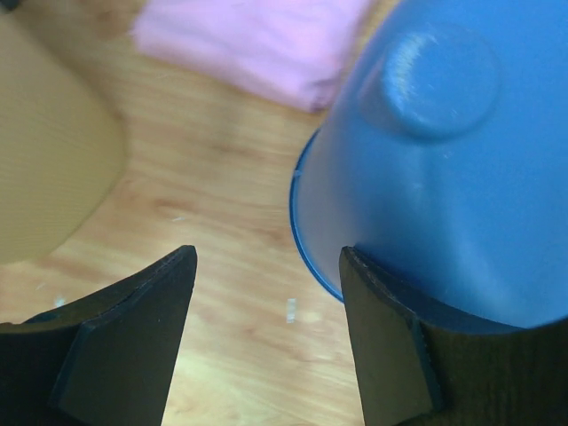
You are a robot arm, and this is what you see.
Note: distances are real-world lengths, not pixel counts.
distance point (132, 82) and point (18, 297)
26.9 centimetres.

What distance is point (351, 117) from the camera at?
13.2 centimetres.

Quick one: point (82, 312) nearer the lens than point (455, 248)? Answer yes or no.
Yes.

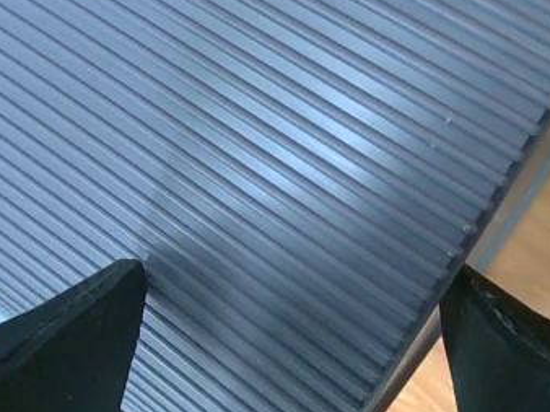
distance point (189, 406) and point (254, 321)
2.9 centimetres.

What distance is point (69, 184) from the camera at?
15.5 centimetres.

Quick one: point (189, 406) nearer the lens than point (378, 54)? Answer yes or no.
No.

